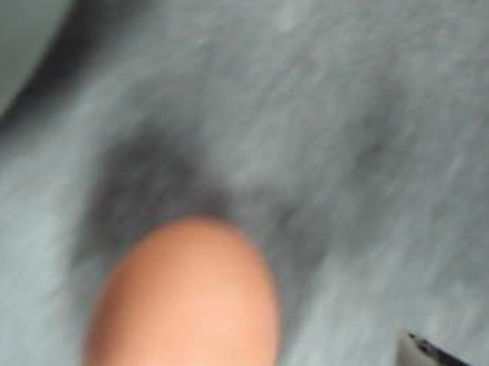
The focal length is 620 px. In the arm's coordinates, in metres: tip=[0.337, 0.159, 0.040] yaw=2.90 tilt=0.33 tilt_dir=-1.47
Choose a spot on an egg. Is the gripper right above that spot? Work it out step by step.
Egg: at (180, 352)
Where the gripper would land: (194, 346)
Gap right in the image ~ -0.002 m
Gap up in the image ~ 0.000 m
Image right, in the arm's axes = (cos(yaw), sin(yaw)) = (cos(2.90), sin(2.90)) = (-0.971, 0.239)
Image up, in the arm's axes = (-sin(yaw), cos(yaw)) = (-0.239, -0.971)
Move = gap right * image right + gap up * image up = -0.002 * (-0.971, 0.239) + 0.000 * (-0.239, -0.971) = (0.002, 0.000) m
New position = tip + move = (0.337, 0.159) + (0.002, 0.000) = (0.339, 0.159) m
Distance to move = sqrt(0.002**2 + 0.000**2) = 0.002 m
Lined up (within 0.02 m)? 0.002 < 0.02, so yes
